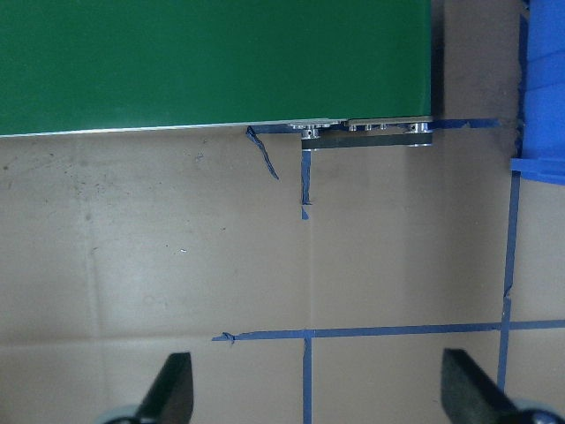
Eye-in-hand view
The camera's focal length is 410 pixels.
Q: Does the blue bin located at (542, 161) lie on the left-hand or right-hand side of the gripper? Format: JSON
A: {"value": "right"}
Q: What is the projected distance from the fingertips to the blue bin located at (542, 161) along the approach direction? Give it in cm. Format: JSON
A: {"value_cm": 25.7}
